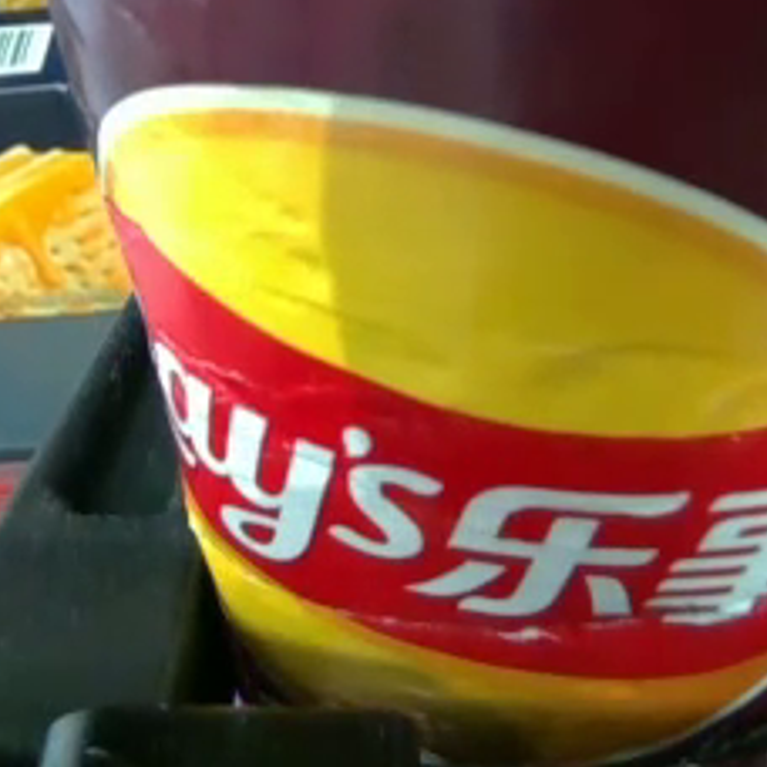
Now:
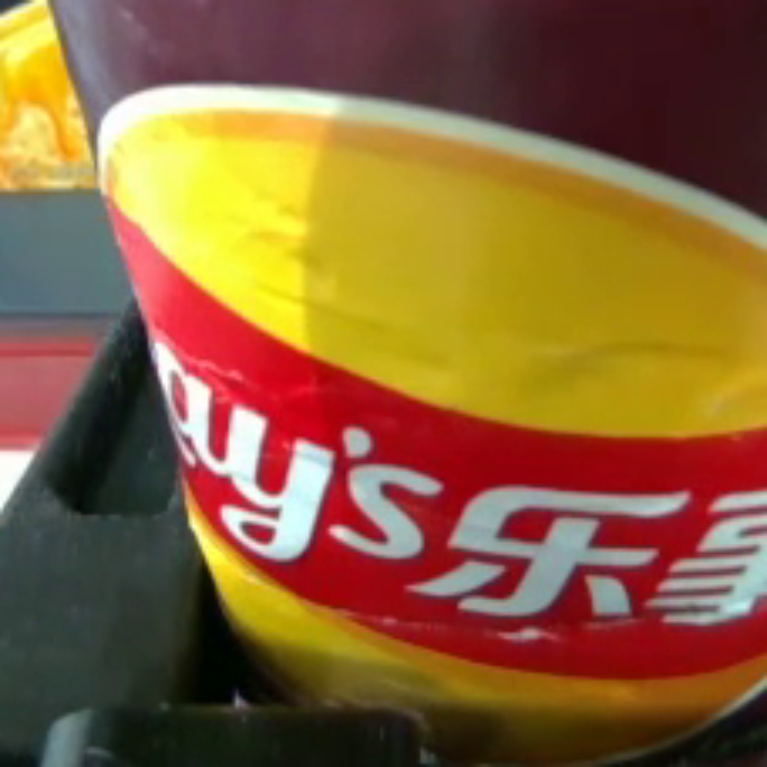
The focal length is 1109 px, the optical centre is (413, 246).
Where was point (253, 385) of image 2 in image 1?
on the gripper
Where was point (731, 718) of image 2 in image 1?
on the gripper
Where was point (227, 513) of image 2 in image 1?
on the gripper
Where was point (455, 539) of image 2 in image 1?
on the gripper
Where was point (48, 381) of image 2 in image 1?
hidden
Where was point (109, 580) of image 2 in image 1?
on the gripper
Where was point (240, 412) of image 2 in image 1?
on the gripper
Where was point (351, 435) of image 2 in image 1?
on the gripper
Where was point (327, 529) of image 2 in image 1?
on the gripper
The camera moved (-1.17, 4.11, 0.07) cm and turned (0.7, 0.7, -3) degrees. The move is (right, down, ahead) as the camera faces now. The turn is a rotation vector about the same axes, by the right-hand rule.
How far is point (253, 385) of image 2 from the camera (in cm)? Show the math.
In image 1: it moves with the camera, so can't triangulate
Estimated depth ≈ 6.1 cm
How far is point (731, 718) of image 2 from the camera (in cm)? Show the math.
In image 1: it moves with the camera, so can't triangulate
Estimated depth ≈ 7.2 cm
